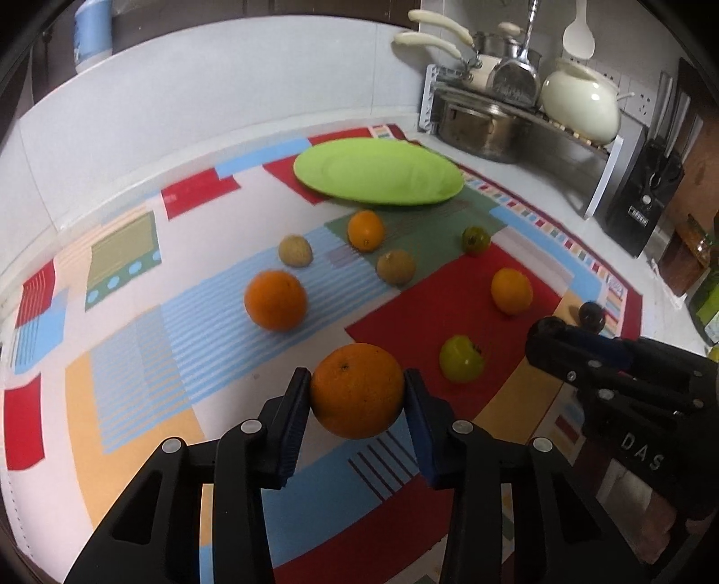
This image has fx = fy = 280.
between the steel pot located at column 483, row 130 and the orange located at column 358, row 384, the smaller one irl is the orange.
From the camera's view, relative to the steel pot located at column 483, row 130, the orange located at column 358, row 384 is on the left.
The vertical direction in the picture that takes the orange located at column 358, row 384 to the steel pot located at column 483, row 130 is up.
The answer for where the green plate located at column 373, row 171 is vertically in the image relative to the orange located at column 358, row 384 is up.
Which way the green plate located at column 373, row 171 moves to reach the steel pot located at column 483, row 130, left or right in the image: right.
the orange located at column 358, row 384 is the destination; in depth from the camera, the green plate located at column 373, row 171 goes closer
